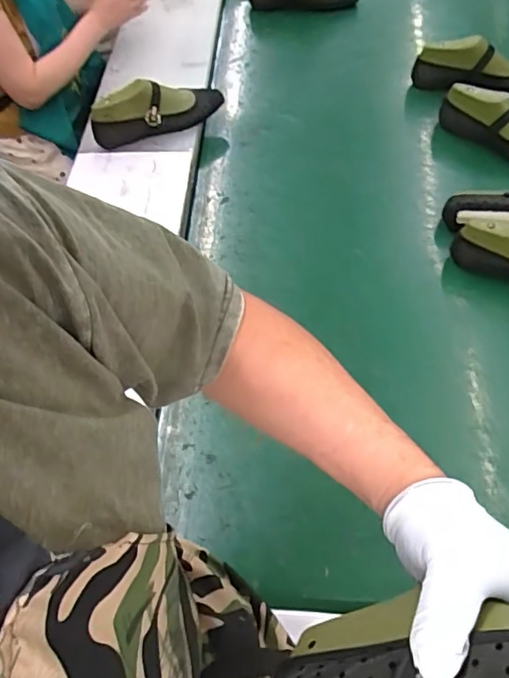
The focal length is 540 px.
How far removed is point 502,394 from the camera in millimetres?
855

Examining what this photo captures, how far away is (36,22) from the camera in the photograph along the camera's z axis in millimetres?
1304

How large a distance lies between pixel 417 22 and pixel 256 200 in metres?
0.784

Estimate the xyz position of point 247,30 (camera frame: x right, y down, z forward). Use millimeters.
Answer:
(-22, -878, 1569)

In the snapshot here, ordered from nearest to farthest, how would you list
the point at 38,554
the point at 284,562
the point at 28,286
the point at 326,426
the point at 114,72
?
the point at 38,554 < the point at 28,286 < the point at 326,426 < the point at 284,562 < the point at 114,72

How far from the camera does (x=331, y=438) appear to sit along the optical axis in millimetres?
382

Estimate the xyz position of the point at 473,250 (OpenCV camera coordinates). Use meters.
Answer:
(0.381, -0.154, 0.961)

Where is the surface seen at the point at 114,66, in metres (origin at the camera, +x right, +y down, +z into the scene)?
(-0.354, -0.683, 1.370)

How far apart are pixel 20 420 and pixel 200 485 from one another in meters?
0.602

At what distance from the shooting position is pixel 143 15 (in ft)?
4.641

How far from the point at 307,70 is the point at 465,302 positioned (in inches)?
32.26

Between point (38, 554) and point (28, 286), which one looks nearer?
point (38, 554)

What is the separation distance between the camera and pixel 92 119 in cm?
113.9

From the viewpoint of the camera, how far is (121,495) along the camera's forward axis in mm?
285

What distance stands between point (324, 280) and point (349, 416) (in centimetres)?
61.9

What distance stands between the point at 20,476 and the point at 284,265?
82.6 cm

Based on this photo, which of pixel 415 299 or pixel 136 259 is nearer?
pixel 136 259

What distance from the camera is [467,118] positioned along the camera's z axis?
3.798 feet

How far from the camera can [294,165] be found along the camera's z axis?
117.8cm

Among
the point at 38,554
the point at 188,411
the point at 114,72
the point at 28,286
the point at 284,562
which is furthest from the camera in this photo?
the point at 114,72

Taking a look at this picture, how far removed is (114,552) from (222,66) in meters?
1.405

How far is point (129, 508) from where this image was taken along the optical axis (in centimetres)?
29.4
